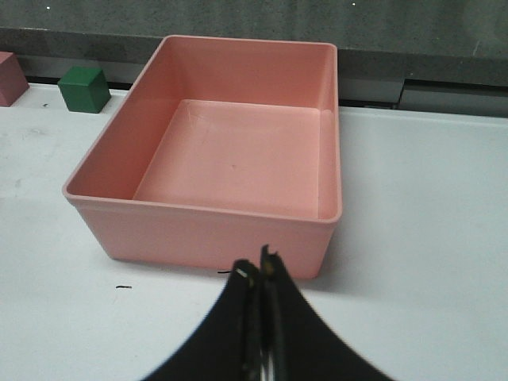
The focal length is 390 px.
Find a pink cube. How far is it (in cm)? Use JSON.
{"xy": [13, 81], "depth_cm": 61.1}
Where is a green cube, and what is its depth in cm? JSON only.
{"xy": [83, 85], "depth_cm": 56.0}
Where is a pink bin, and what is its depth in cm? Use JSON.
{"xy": [212, 166], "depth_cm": 50.3}
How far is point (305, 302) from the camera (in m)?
0.087
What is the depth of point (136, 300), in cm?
37.4
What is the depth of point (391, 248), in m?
0.415
